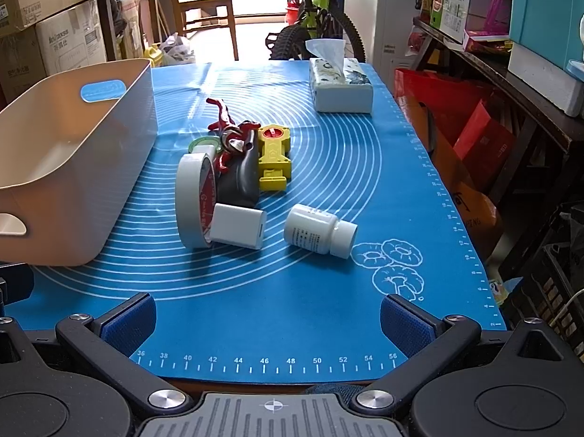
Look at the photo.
Q1. Which vertical line of a 3x3 composition grid lies closer to the beige bin seen at x=40, y=186: left or right?
[1] right
[2] left
A1. [2] left

Q2. If the white bottle seen at x=315, y=230 and the tape roll seen at x=195, y=190 traded places, would the white bottle seen at x=315, y=230 then be on the right or left of the tape roll seen at x=195, y=190 in the photo?
[1] left
[2] right
A2. [1] left

Q3. The gripper is over the white bottle seen at x=315, y=230 and must go to the tape roll seen at x=195, y=190. Which way across the image should it move, left or right?
[1] right
[2] left
A3. [2] left

Q4. After a horizontal flip of this frame, like a selfie preview, where would the beige bin seen at x=40, y=186 appear: left or right?
[1] right
[2] left
A4. [1] right

Q5. Would it be wrong to call the white block seen at x=239, y=226 the larger one compared with the beige bin seen at x=40, y=186?
[1] yes
[2] no
A5. [1] yes

